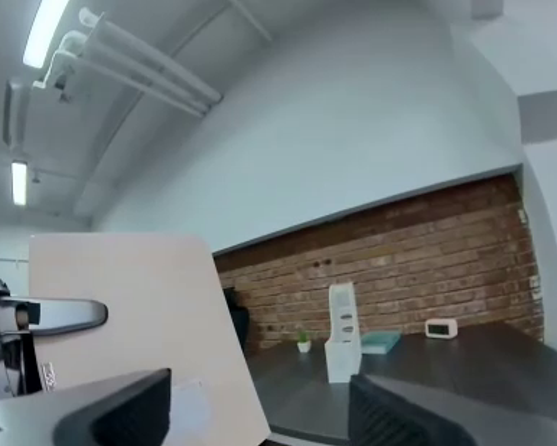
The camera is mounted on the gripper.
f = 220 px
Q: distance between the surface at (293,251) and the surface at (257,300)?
about 0.42 meters
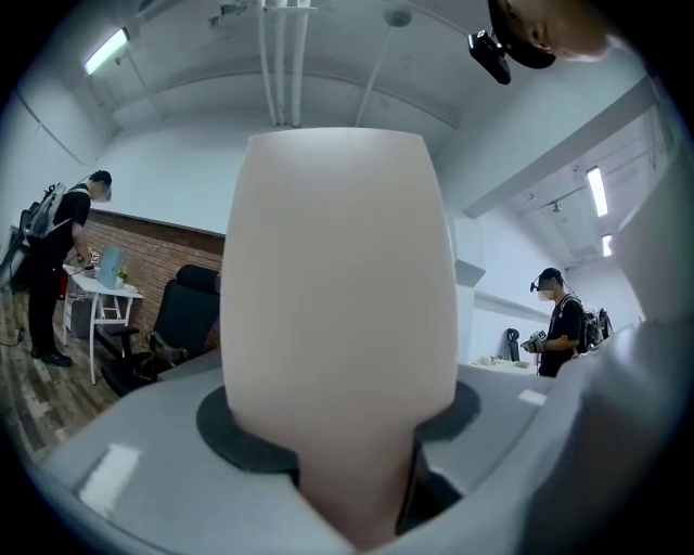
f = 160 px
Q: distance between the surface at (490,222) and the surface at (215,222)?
about 3.05 meters
